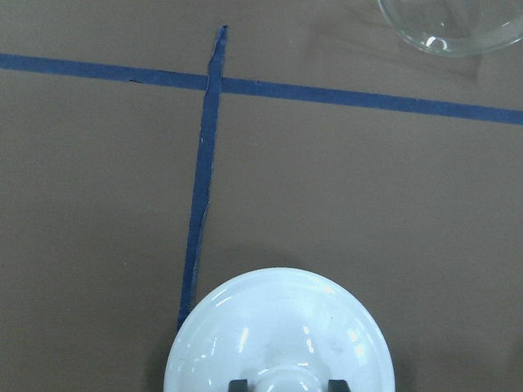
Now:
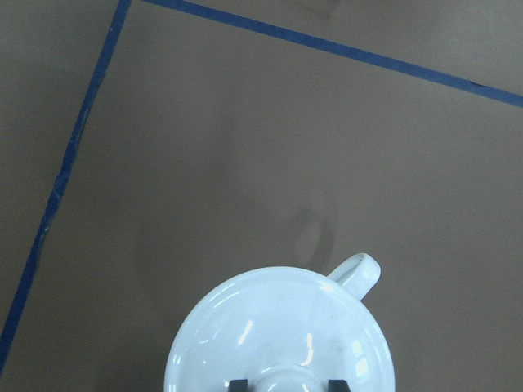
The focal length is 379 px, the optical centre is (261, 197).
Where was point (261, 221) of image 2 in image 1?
[475, 370]
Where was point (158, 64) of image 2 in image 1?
[279, 177]
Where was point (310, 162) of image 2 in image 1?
[511, 272]
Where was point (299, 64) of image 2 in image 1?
[459, 143]
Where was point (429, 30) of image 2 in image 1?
out of view
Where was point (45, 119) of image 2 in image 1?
[135, 287]
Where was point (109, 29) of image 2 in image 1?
[200, 139]
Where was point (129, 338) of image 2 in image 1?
out of view
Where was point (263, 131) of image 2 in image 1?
[441, 241]
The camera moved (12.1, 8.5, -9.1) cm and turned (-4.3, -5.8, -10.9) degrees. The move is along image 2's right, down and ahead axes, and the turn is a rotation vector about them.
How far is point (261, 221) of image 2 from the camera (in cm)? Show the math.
Match in image 1: (475, 370)
Lens distortion: small
Corrected for the turn = (475, 370) rotated by (4.3, 5.8, 10.9) degrees = (484, 387)
Parallax in x = 484 - 261 = 223 px
Pixels from centre = 484 - 261 = 223 px
Depth = (focal length · move right - pixels from centre · move ahead) / parallax = (379 · 12.1 - 223 · (-9.1)) / 223 = (4585.9 - (-2029.3)) / 223 = 6615.2 / 223 = 29.7 cm
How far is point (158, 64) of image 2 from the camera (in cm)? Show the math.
Match in image 1: (279, 177)
Lens distortion: small
Corrected for the turn = (279, 177) rotated by (4.3, 5.8, 10.9) degrees = (324, 156)
Parallax in x = 324 - 158 = 166 px
Pixels from centre = 324 - 261 = 63 px
Depth = (focal length · move right - pixels from centre · move ahead) / parallax = (379 · 12.1 - 63 · (-9.1)) / 166 = (4585.9 - (-573.3)) / 166 = 5159.2 / 166 = 31.1 cm
